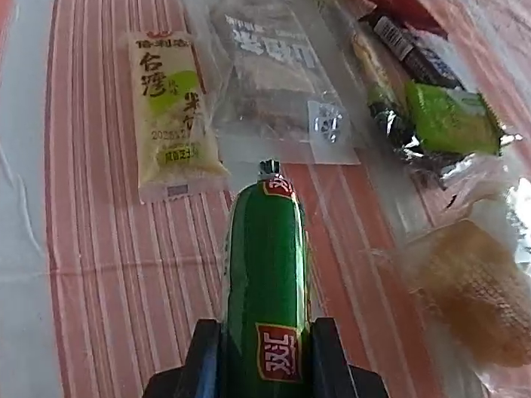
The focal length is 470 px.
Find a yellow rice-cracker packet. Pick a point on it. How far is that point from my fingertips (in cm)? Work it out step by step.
Where the fingertips would meet: at (263, 335), depth ≈ 13.1 cm
Yellow rice-cracker packet: at (175, 140), depth ≈ 20.9 cm
Forward = object depth - fingertip depth = 20.9 - 13.1 = 7.8 cm
Right of the fingertips ≈ -4.0 cm
Down from the fingertips ≈ -6.9 cm
Straight-line distance = √(forward² + right² + down²) = √(7.8² + (-4.0)² + (-6.9)²) = 11.2 cm
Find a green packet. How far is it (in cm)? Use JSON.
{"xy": [452, 119], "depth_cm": 25.5}
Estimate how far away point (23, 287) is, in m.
0.169
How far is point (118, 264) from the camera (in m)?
0.186
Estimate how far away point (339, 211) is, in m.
0.231
